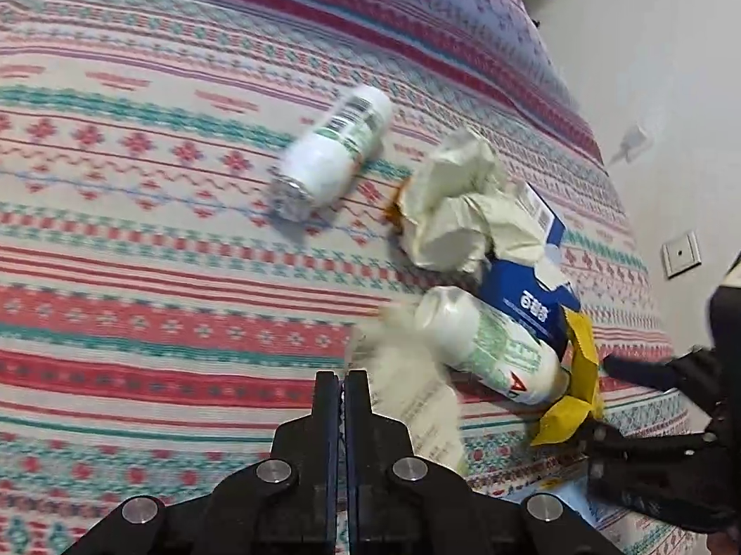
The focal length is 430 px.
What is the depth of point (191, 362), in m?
0.17
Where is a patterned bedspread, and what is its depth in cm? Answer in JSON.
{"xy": [75, 236], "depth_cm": 16.9}
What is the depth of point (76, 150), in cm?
18.5
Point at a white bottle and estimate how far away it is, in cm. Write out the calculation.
Position in the image: (332, 152)
Opposite edges: (307, 130), (355, 177)
Apparent span = sqrt((355 - 307)**2 + (177 - 130)**2) = 67 px
True span ~ 3.7 cm
Depth = focal length * true span / apparent span = 430 * 3.7 / 67 = 23.7 cm
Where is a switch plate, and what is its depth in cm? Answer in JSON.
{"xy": [681, 253], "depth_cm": 70.7}
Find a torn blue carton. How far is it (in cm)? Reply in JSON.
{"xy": [532, 303], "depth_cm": 23.9}
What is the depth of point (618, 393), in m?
0.32
